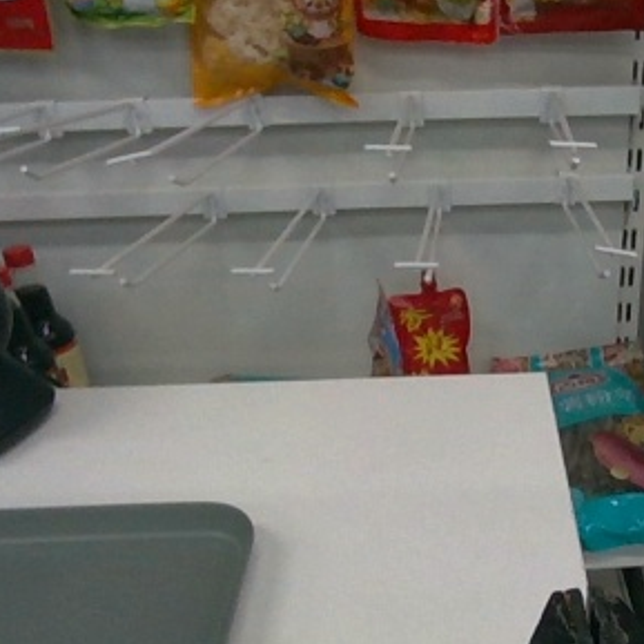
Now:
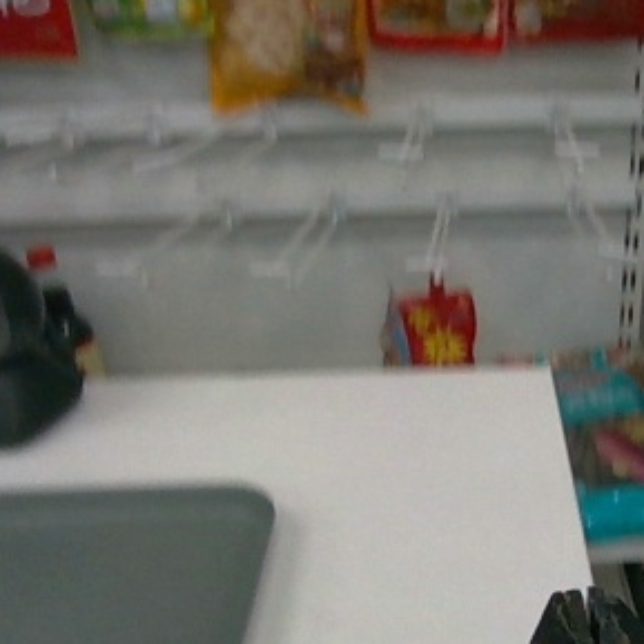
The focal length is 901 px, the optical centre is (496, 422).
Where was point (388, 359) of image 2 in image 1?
[378, 360]
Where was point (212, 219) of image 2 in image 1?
[196, 214]
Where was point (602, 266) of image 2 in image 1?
[599, 262]
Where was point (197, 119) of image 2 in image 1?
[178, 110]
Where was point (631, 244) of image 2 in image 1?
[629, 238]
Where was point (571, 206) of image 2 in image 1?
[567, 199]
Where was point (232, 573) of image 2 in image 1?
[208, 599]
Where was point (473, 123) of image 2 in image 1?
[465, 115]
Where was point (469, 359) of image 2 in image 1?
[462, 360]
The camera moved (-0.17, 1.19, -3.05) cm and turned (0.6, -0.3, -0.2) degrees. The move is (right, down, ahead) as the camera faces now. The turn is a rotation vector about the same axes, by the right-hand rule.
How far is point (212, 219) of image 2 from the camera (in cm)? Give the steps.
Match in image 1: (196, 214)
Lens distortion: small
Without the rotation = (196, 214) rotated by (-0.6, 0.3, 0.2) degrees = (203, 223)
Parallax in x = 203 - 212 = -9 px, too small to triangulate
Estimated depth ≈ 105.3 cm
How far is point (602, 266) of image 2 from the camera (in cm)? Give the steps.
Match in image 1: (599, 262)
Lens distortion: small
Without the rotation = (599, 262) rotated by (-0.6, 0.3, 0.2) degrees = (604, 272)
Parallax in y = 272 - 266 = 6 px, too small to triangulate
Estimated depth ≈ 110.9 cm
